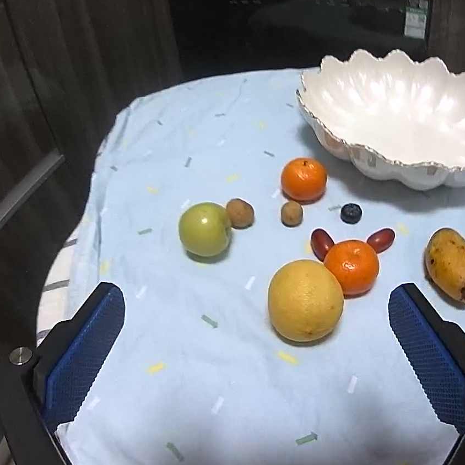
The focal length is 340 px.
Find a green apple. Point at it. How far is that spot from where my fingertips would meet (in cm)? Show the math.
Where the fingertips would meet: pixel (255, 279), depth: about 13.1 cm
Green apple: pixel (205, 225), depth: about 27.8 cm
Forward = object depth - fingertip depth = 27.8 - 13.1 = 14.7 cm
Right of the fingertips: about -4.1 cm
Down from the fingertips: about -0.6 cm
Total distance = sqrt(forward^2 + right^2 + down^2) = sqrt(14.7^2 + (-4.1)^2 + (-0.6)^2) = 15.3 cm
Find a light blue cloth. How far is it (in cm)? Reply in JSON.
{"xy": [196, 414], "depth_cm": 19.5}
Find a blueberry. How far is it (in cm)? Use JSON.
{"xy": [349, 212], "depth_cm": 31.6}
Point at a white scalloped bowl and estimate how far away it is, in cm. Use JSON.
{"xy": [423, 125], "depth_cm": 42.1}
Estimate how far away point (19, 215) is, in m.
0.503
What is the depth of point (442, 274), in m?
0.236
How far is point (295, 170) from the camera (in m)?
0.333
